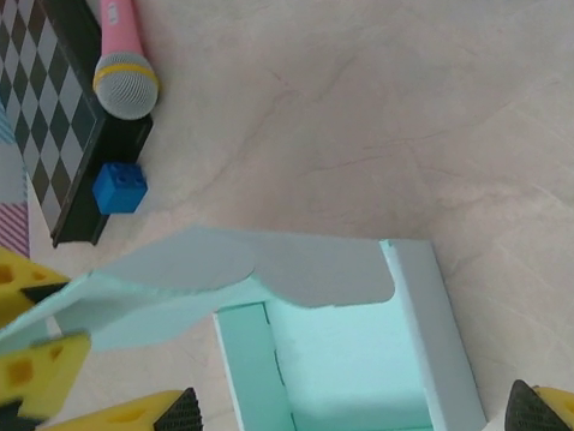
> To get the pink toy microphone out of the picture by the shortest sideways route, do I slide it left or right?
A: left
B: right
A
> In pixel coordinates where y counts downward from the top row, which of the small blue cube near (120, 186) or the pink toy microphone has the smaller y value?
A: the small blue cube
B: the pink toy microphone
B
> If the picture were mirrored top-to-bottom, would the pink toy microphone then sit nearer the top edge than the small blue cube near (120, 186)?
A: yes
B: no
B
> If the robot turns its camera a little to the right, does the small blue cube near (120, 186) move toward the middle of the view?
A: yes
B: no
B
